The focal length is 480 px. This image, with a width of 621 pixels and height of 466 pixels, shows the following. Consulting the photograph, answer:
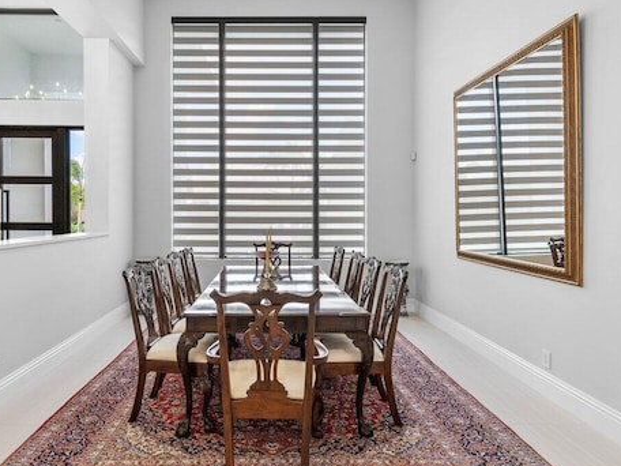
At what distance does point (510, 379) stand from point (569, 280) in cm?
100

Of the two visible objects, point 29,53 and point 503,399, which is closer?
point 503,399

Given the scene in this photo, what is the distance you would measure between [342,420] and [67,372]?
2.18 meters

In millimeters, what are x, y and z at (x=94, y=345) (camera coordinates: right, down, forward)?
(-2011, 1044, 4338)

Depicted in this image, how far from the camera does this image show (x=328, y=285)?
11.7 ft

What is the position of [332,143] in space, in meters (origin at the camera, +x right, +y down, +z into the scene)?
(0.27, -1.13, 6.15)

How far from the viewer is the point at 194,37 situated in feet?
19.5

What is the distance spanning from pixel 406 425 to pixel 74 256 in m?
3.08

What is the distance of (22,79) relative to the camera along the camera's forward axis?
5598 mm

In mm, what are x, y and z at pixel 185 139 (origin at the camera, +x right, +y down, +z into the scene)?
(-1582, -1178, 5979)

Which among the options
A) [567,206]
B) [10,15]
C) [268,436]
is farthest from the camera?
[10,15]

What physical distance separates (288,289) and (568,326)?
1.78 meters

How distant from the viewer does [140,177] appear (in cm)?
584

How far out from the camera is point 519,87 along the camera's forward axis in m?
3.66

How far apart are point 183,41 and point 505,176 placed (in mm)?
4204

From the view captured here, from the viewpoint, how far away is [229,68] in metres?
5.99

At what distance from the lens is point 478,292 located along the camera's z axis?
4457 millimetres

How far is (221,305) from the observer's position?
1.93 metres

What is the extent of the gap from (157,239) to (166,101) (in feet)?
5.63

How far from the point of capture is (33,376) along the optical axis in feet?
11.0

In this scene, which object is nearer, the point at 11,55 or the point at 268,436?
the point at 268,436

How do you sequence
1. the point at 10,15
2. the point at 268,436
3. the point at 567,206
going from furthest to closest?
the point at 10,15 > the point at 567,206 > the point at 268,436

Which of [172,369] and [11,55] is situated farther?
[11,55]
